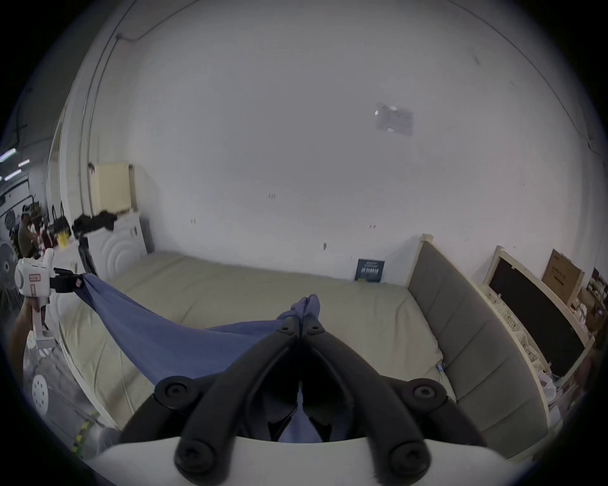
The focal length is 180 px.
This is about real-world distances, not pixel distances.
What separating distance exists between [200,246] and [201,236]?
97 mm

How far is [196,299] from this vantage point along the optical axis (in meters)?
0.798

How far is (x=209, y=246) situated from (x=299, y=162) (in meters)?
0.887

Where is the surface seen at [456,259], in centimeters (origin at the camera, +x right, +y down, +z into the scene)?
(108.4, 11.5, 98.3)

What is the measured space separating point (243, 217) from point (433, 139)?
127.1 centimetres

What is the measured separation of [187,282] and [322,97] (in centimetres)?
132.6

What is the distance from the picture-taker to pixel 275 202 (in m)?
1.051

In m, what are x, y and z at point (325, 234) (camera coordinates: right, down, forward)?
(0.125, -0.050, 1.080)

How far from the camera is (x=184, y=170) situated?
105.6 centimetres

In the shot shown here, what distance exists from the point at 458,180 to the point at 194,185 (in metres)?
1.754

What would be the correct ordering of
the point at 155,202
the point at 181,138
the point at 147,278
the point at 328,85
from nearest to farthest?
the point at 328,85 < the point at 147,278 < the point at 181,138 < the point at 155,202

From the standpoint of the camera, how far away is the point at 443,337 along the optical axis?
52.5cm

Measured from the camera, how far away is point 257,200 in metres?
1.061

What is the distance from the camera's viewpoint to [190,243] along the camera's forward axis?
4.164ft

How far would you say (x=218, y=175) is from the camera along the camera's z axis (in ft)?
3.402

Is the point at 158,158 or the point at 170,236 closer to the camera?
the point at 158,158

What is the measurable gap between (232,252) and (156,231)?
880 mm

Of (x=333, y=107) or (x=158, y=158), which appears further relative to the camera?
(x=158, y=158)

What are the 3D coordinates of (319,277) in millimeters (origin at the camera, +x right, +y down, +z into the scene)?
(92, 217, 1105)

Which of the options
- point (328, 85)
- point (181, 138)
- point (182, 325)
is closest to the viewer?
point (182, 325)

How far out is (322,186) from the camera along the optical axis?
3.205ft

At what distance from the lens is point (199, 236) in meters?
1.230

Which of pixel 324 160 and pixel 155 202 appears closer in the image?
pixel 324 160
